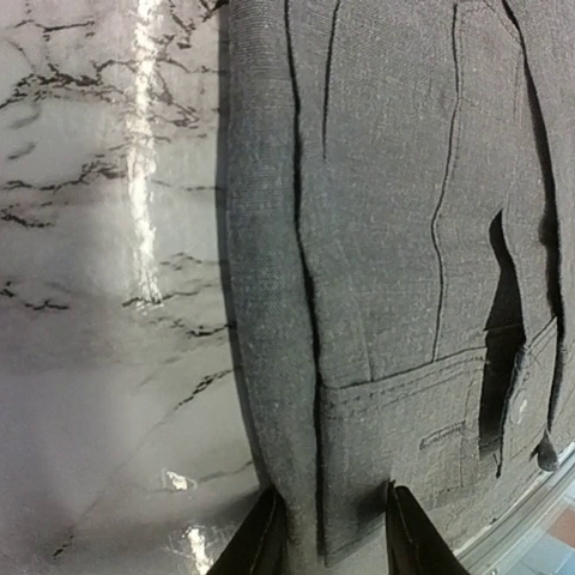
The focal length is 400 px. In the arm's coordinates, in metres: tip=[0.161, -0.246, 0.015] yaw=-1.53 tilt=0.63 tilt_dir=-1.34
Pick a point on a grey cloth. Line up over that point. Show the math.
Grey cloth: at (437, 216)
Going straight down, the gripper lands at: (336, 505)
Offset right in the picture ≈ 0.033 m
Offset up in the picture ≈ 0.068 m
Picture right, in the arm's axes = (cos(yaw), sin(yaw)) = (cos(-1.53), sin(-1.53)) = (0.041, -0.999)
Picture up, in the arm's axes = (-sin(yaw), cos(yaw)) = (0.999, 0.041)
Move = offset right × picture right + offset up × picture up = 0.033 × (0.041, -0.999) + 0.068 × (0.999, 0.041) = (0.069, -0.030) m
Goal = tip + move = (0.161, -0.246) + (0.069, -0.030) = (0.230, -0.276) m
Distance to move = √(0.069² + (-0.030)²) = 0.075 m
Lined up already (within 0.02 m)? 0.075 ≥ 0.02, so no
